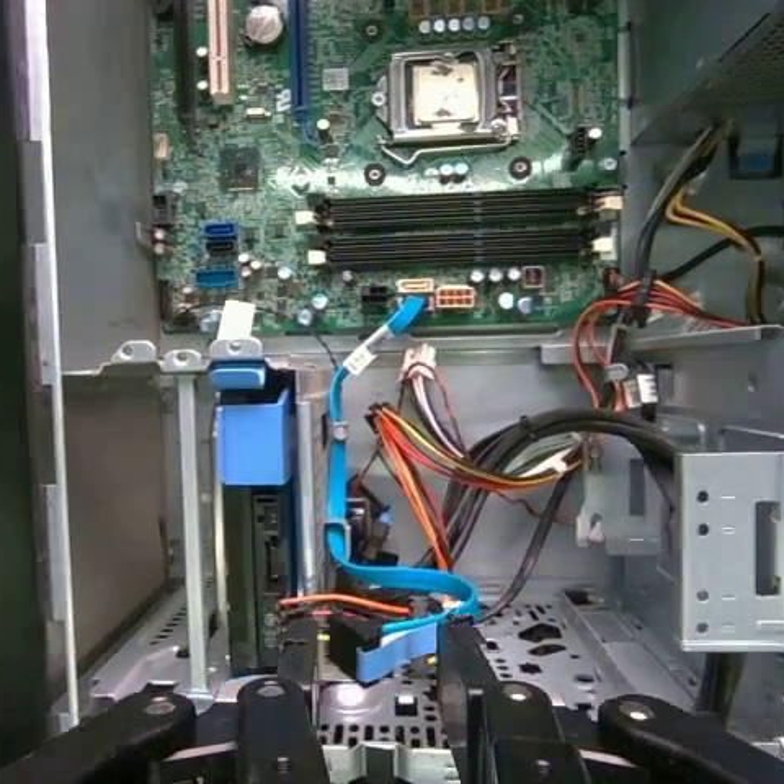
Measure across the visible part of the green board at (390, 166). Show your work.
Real size ≈ 24.9 cm
Edges: (155, 166), (618, 166)
Size in the image = 618 - 155 = 463 px
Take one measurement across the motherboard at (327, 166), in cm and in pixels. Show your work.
Real size ≈ 25.0 cm
Edges: (154, 166), (619, 166)
Size in the image = 619 - 154 = 465 px
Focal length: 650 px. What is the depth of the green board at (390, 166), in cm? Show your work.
Distance = focal length · real size / size in the image = 650 · 24.9 / 463 = 35.0 cm
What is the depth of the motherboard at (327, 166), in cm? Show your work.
Distance = focal length · real size / size in the image = 650 · 25.0 / 465 = 34.9 cm
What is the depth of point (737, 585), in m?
0.197
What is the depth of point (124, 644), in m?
0.271
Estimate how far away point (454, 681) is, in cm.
12.3
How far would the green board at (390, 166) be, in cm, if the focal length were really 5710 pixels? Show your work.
Distance = focal length · real size / size in the image = 5710 · 24.9 / 463 = 307.1 cm
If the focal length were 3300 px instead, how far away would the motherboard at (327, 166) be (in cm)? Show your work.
Distance = focal length · real size / size in the image = 3300 · 25.0 / 465 = 177.4 cm
